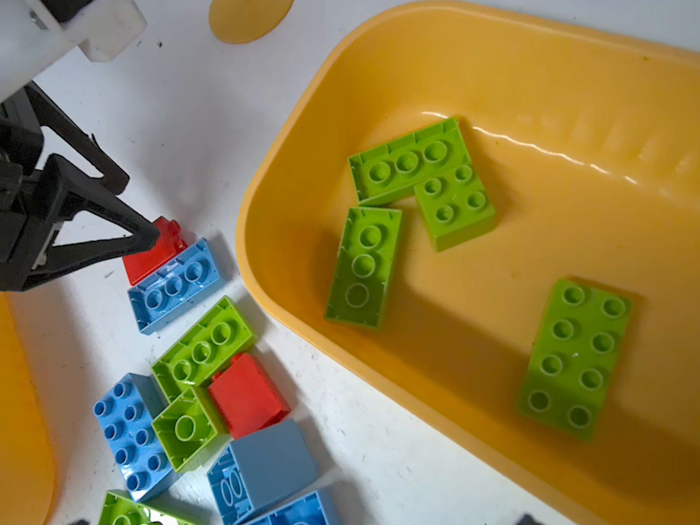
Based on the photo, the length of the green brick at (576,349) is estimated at 6 cm.
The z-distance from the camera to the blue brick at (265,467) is 21 cm.
